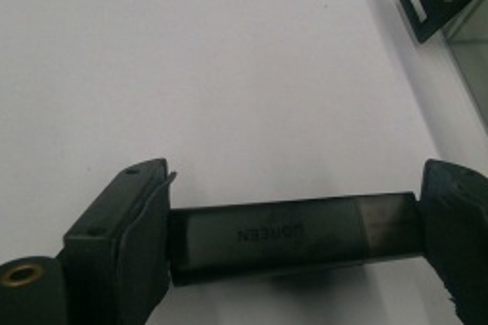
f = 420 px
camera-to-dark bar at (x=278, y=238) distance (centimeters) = 8
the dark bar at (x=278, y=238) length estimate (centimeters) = 5
